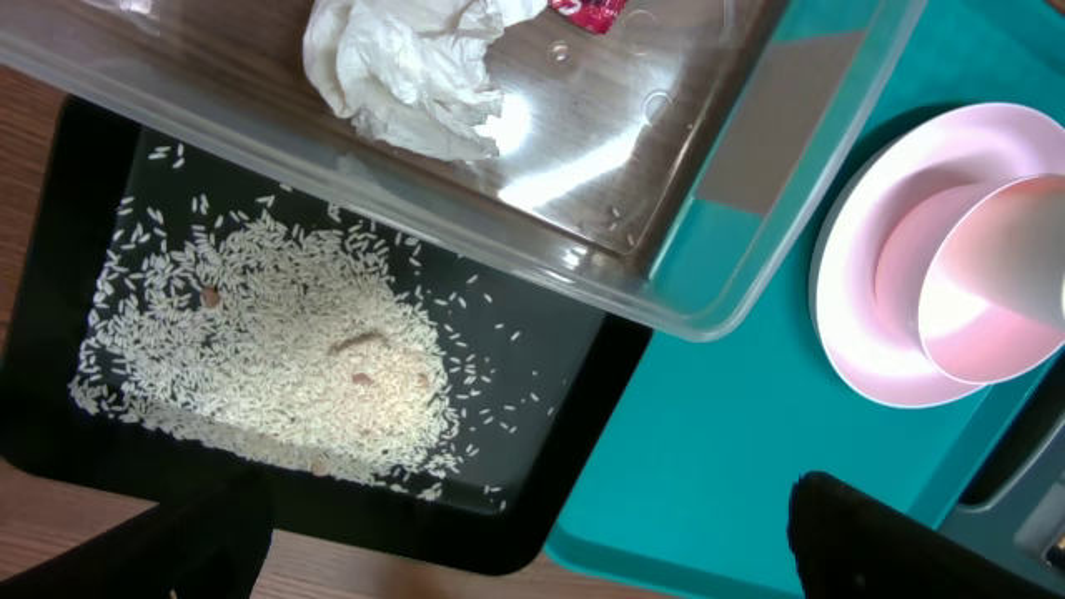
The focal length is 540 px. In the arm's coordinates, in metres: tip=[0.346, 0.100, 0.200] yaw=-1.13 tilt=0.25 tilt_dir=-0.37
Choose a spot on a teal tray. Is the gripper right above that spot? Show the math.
Teal tray: pixel (741, 416)
Where the gripper would land: (463, 258)
Offset right in the picture ≈ 0.176 m
Offset up in the picture ≈ -0.111 m
Picture right, in the arm's axes = (cos(yaw), sin(yaw)) = (cos(-1.13), sin(-1.13)) = (0.427, -0.904)
Picture up, in the arm's axes = (-sin(yaw), cos(yaw)) = (0.904, 0.427)
Move = offset right × picture right + offset up × picture up = 0.176 × (0.427, -0.904) + (-0.111) × (0.904, 0.427) = (-0.025, -0.207) m
Target = tip + move = (0.346, 0.100) + (-0.025, -0.207) = (0.321, -0.107) m
Distance to move = √((-0.025)² + (-0.207)²) = 0.209 m
Lined up (within 0.02 m)? 0.209 ≥ 0.02, so no
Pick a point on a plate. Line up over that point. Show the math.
Plate: pixel (982, 143)
Where the gripper would land: (463, 258)
Offset right in the picture ≈ 0.296 m
Offset up in the picture ≈ 0.062 m
Picture right, in the arm's axes = (cos(yaw), sin(yaw)) = (cos(-1.13), sin(-1.13)) = (0.427, -0.904)
Picture up, in the arm's axes = (-sin(yaw), cos(yaw)) = (0.904, 0.427)
Move = offset right × picture right + offset up × picture up = 0.296 × (0.427, -0.904) + 0.062 × (0.904, 0.427) = (0.182, -0.241) m
Target = tip + move = (0.346, 0.100) + (0.182, -0.241) = (0.528, -0.141) m
Distance to move = √(0.182² + (-0.241)²) = 0.302 m
Lined up to begin with (within 0.02 m)? 0.302 ≥ 0.02, so no
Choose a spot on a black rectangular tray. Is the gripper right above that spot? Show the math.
Black rectangular tray: pixel (84, 450)
Where the gripper would land: (463, 258)
Offset right in the picture ≈ -0.198 m
Offset up in the picture ≈ -0.094 m
Picture right, in the arm's axes = (cos(yaw), sin(yaw)) = (cos(-1.13), sin(-1.13)) = (0.427, -0.904)
Picture up, in the arm's axes = (-sin(yaw), cos(yaw)) = (0.904, 0.427)
Move = offset right × picture right + offset up × picture up = -0.198 × (0.427, -0.904) + (-0.094) × (0.904, 0.427) = (-0.170, 0.139) m
Target = tip + move = (0.346, 0.100) + (-0.170, 0.139) = (0.176, 0.239) m
Distance to move = √((-0.170)² + 0.139²) = 0.220 m
Lined up (within 0.02 m)? 0.220 ≥ 0.02, so no
